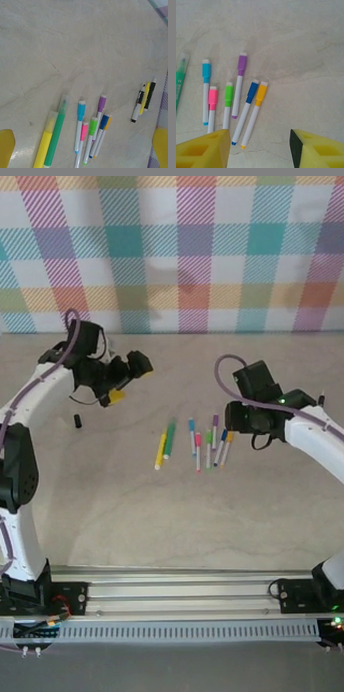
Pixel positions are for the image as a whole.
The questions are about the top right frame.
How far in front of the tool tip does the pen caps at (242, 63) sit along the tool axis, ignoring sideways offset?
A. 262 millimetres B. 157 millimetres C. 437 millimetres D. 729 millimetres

B

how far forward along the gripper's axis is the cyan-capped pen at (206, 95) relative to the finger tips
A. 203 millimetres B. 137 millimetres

B

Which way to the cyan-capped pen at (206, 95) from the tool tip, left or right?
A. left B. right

A

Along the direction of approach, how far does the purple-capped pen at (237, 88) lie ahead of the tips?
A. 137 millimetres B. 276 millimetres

A

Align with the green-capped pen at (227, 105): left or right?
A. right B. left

B

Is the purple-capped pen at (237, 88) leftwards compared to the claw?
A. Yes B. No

A

